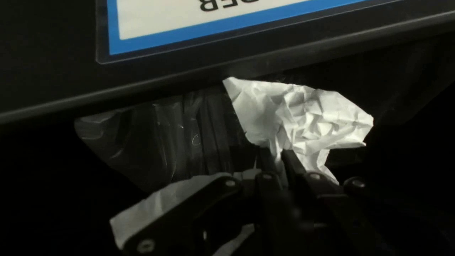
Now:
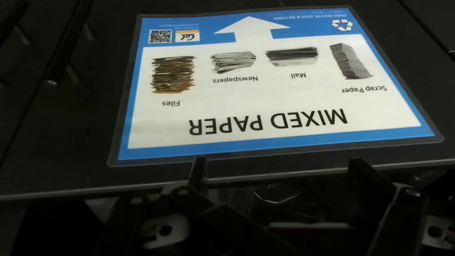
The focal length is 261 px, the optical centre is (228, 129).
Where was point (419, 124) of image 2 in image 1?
out of view
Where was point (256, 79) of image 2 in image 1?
out of view
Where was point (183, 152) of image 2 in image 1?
[198, 33]
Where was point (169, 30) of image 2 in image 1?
out of view
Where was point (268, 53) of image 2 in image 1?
out of view
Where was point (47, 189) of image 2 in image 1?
[18, 103]
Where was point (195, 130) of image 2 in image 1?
[208, 5]
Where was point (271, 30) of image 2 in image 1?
out of view
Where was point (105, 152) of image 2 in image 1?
[89, 47]
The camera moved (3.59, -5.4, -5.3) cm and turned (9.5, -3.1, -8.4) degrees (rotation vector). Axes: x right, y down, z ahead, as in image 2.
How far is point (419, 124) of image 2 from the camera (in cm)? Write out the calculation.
In image 1: out of view, so can't triangulate
Depth ≈ 24.0 cm
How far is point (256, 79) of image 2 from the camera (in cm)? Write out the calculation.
In image 1: out of view, so can't triangulate
Depth ≈ 27.6 cm
